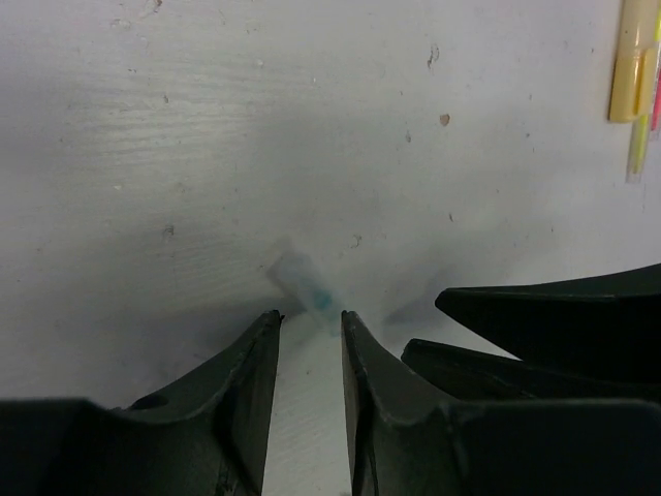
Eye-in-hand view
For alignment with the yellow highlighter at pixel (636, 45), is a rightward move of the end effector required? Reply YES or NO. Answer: YES.
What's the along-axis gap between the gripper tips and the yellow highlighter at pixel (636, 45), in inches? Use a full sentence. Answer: The gripper's remaining advance to be level with the yellow highlighter at pixel (636, 45) is 7.4 in.
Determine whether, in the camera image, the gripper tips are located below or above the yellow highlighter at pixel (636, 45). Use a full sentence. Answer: The gripper tips appear below the yellow highlighter at pixel (636, 45) in the camera image.
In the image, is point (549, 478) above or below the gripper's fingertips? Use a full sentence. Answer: In the image, point (549, 478) is below the gripper's fingertips.
